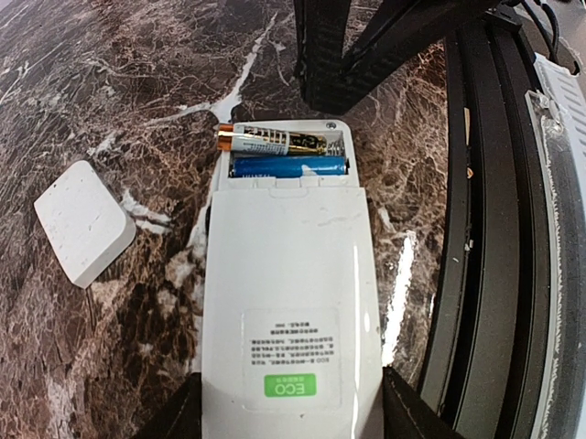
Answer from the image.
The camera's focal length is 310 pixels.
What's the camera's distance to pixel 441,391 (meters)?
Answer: 0.093 m
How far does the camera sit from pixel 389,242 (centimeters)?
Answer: 11.7 cm
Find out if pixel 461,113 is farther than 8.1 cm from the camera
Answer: yes
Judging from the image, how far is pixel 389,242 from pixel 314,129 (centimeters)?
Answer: 5.4 cm
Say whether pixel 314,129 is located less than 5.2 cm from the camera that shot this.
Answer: no
